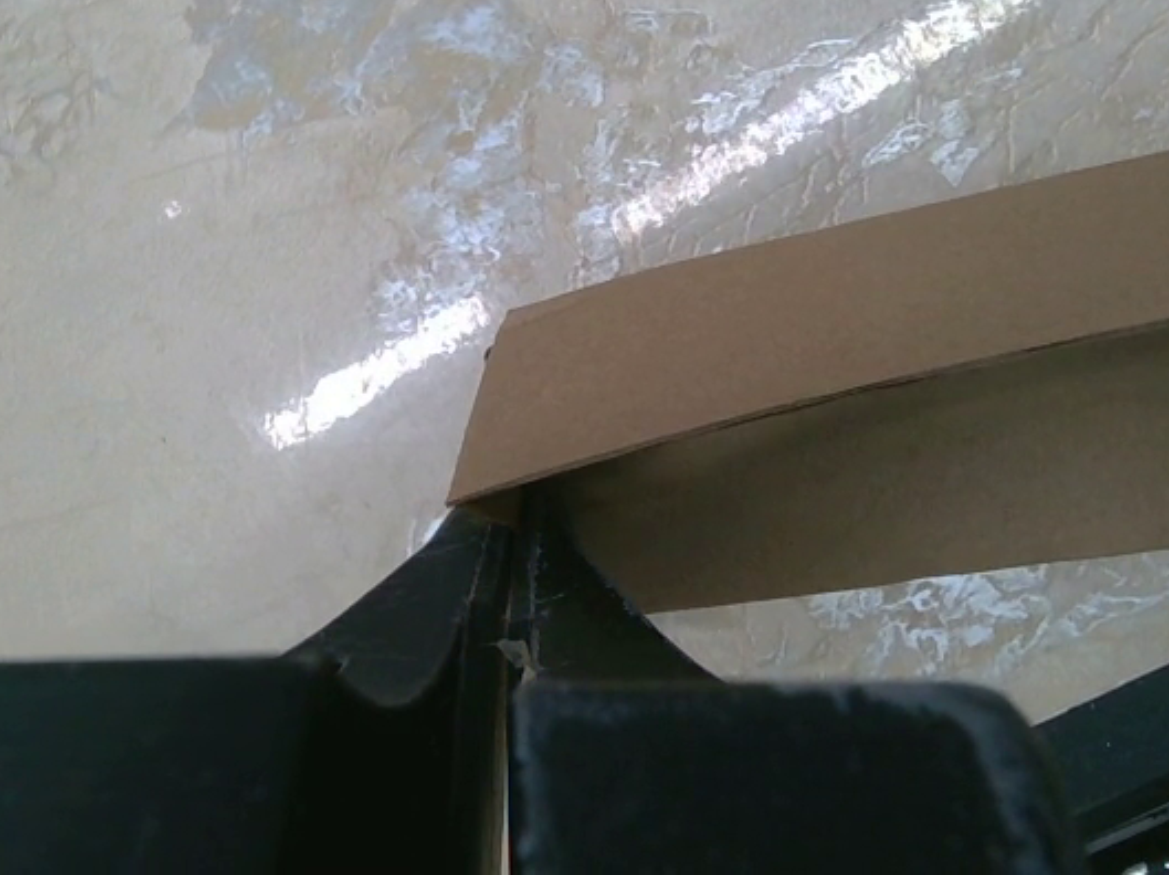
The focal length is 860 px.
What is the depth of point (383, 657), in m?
0.075
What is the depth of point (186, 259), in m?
0.263
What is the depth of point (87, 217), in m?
0.268
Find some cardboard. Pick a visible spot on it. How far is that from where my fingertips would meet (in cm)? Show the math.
Where the fingertips would meet: pixel (518, 494), depth ≈ 14.8 cm
Cardboard: pixel (1035, 449), depth ≈ 13.7 cm
Ahead = object depth - fingertip depth = 13.7 - 14.8 = -1.1 cm
Right of the fingertips ≈ 8.3 cm
Down from the fingertips ≈ -0.9 cm
Total distance = √(ahead² + right² + down²) = √((-1.1)² + 8.3² + (-0.9)²) = 8.4 cm
